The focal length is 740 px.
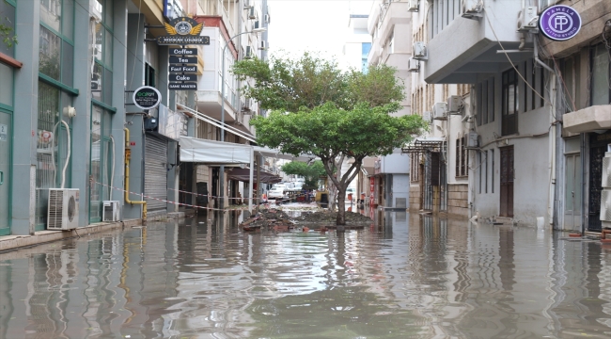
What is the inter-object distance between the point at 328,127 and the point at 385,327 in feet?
61.6

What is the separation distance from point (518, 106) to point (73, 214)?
17674 millimetres

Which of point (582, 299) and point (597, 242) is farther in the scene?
point (597, 242)

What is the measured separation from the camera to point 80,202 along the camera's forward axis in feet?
61.0

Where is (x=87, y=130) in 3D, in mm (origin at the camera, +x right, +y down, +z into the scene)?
(-5500, -986, 18812)

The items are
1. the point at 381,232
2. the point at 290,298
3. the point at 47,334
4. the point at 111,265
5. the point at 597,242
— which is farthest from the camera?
the point at 381,232

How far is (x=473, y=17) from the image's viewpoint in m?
23.4

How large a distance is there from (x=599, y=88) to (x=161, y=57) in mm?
17164

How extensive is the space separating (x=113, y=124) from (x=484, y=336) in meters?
18.9

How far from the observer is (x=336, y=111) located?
25312 millimetres

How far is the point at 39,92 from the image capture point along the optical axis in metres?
16.4

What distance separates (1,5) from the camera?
1398 centimetres

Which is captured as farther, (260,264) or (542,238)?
(542,238)

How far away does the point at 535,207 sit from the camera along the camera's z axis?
83.9ft

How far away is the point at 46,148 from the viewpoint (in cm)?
1703

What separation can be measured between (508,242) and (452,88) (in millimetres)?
22979

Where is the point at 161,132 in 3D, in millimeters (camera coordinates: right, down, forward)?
(-5303, -1365, 27359)

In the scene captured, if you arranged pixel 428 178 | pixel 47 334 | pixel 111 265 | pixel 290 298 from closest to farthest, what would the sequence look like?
pixel 47 334, pixel 290 298, pixel 111 265, pixel 428 178

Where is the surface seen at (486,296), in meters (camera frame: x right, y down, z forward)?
(2.00, 1.39, 8.21)

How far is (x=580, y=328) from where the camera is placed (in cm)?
629

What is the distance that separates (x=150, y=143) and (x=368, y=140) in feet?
28.2

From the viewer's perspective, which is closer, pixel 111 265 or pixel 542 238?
pixel 111 265

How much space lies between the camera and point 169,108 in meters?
30.3
